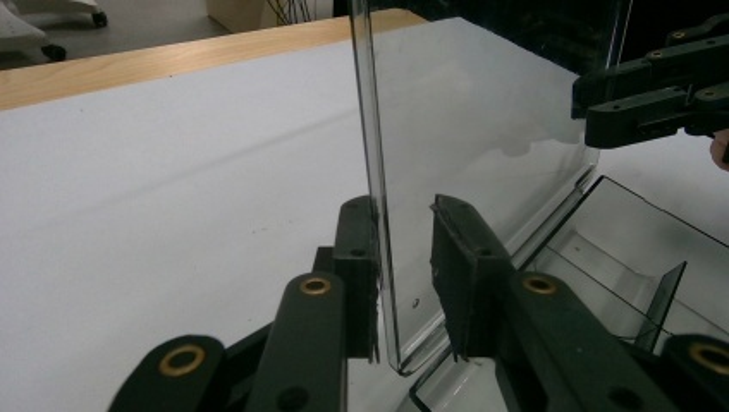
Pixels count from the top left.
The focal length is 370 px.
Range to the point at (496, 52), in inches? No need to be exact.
5in
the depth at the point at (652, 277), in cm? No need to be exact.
22cm
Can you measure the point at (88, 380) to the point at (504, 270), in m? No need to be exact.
0.16m
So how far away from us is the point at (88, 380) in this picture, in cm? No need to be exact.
14cm
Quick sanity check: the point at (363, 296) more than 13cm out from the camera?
no
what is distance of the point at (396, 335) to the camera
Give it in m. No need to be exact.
0.11m
